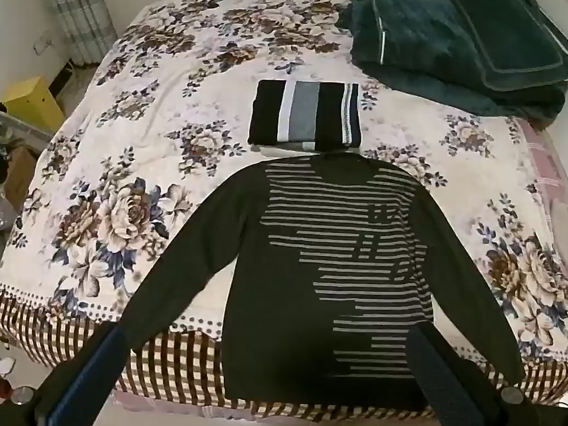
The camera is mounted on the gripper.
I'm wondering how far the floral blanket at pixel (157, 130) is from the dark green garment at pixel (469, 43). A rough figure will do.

I'd say 1093 mm.

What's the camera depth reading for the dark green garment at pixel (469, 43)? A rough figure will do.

I'd say 883 mm.

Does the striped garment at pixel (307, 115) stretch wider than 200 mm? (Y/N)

Y.

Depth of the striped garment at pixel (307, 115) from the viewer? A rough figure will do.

Its depth is about 854 mm.

